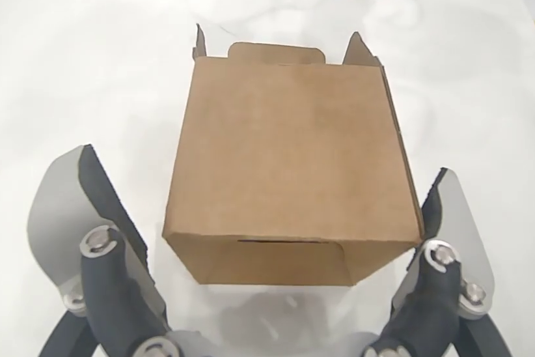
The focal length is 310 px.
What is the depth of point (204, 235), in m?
0.09
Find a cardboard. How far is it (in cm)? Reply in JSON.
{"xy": [291, 181], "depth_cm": 9.7}
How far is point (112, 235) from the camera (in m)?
0.08
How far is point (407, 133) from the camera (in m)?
0.22
